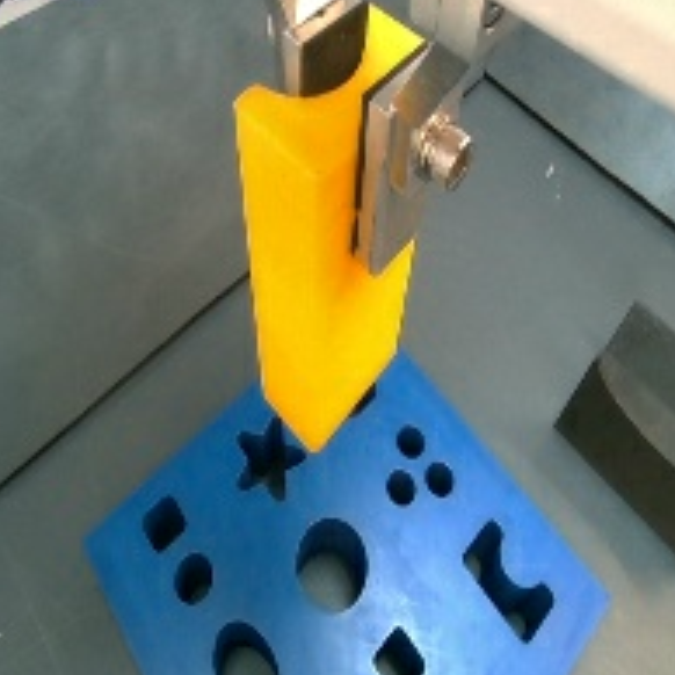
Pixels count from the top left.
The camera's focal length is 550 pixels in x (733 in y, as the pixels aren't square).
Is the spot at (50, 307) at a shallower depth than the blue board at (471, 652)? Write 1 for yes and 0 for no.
0
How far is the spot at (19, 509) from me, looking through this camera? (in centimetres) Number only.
38.0
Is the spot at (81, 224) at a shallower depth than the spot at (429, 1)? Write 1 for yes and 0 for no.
0
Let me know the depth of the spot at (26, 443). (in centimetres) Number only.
38.7
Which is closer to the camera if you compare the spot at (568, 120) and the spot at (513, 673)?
spot at (513, 673)
